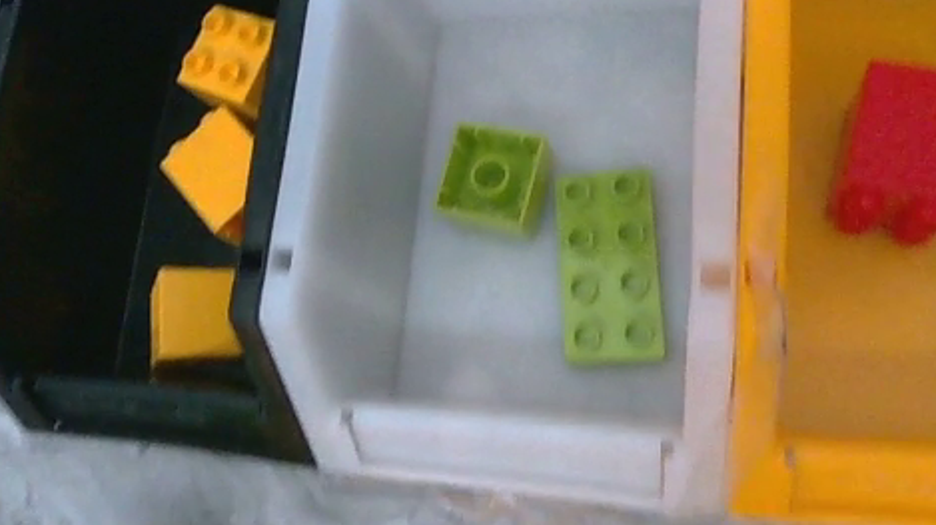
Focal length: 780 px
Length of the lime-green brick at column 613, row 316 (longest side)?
6.4 centimeters.
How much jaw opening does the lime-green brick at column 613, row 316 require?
3.0 centimeters.
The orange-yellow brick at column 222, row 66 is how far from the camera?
27.3 centimeters.
